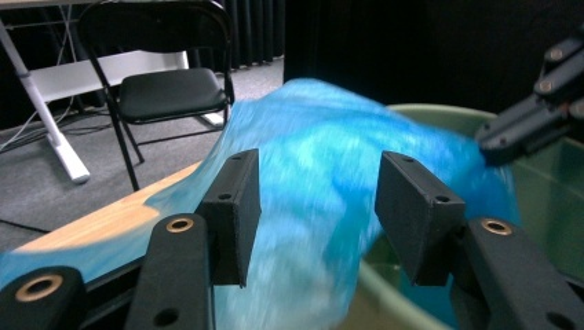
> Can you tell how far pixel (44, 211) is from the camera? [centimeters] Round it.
122 cm
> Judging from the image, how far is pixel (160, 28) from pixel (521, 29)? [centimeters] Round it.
119 cm
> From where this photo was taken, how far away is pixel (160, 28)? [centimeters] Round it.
89 cm
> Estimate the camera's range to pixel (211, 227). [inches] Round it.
3 in
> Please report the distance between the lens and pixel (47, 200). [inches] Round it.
50 in
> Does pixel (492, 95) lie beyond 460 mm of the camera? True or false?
true
